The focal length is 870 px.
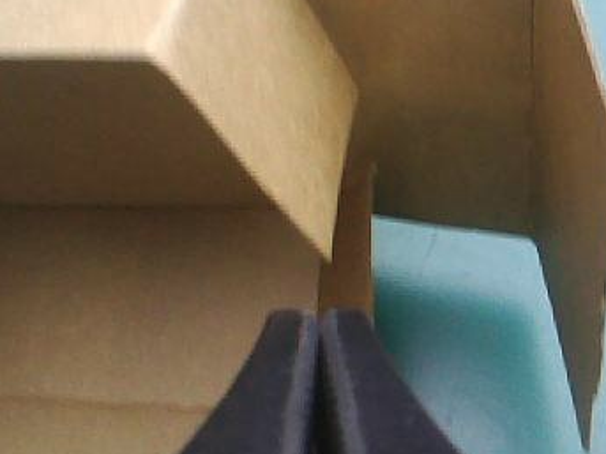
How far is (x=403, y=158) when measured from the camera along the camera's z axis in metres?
0.387

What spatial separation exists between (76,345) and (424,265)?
17.4 cm

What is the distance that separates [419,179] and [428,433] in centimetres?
31.6

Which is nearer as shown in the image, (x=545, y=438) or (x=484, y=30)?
(x=484, y=30)

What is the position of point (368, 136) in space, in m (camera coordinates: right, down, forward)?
(0.029, -0.039, 0.380)

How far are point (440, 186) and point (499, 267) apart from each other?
68mm

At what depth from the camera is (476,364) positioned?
42.1cm

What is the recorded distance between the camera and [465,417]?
1.344 feet

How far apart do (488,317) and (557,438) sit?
6.4 centimetres

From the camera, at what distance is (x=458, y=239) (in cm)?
45.5

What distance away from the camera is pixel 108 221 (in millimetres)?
411

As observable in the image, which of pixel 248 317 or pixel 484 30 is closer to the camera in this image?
pixel 484 30

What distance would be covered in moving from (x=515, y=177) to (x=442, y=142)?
3.9 cm

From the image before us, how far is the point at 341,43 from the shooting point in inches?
12.94

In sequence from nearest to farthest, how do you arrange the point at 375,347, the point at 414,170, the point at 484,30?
1. the point at 375,347
2. the point at 484,30
3. the point at 414,170

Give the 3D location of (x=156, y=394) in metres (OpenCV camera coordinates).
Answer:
(-0.064, 0.073, 0.395)

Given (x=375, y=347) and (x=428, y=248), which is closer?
(x=375, y=347)

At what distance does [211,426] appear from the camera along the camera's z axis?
9.0 cm

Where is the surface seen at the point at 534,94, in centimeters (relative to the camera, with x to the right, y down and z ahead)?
(8.8, -5.0, 32.8)

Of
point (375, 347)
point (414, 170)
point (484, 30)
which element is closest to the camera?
point (375, 347)

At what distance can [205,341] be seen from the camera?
1.298 ft

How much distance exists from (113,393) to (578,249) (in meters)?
0.210

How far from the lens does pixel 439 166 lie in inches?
15.29
